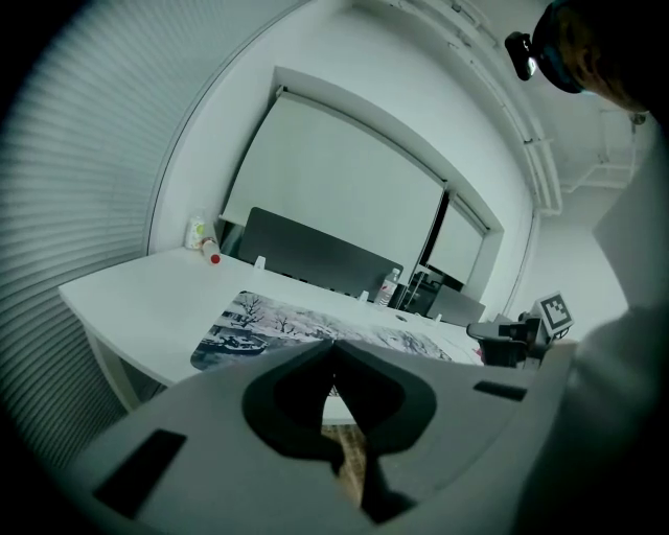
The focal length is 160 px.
- Of the two, pixel (289, 262) and pixel (448, 225), which is closest to the camera?
- Pixel (289, 262)
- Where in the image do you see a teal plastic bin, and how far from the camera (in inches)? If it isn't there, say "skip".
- skip
- Can the camera see the mat right now? Return a boolean.
- True
- Estimate the true distance between pixel (202, 219) and pixel (197, 179). (in inches)
- 6.5 in
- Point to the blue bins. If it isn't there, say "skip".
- skip
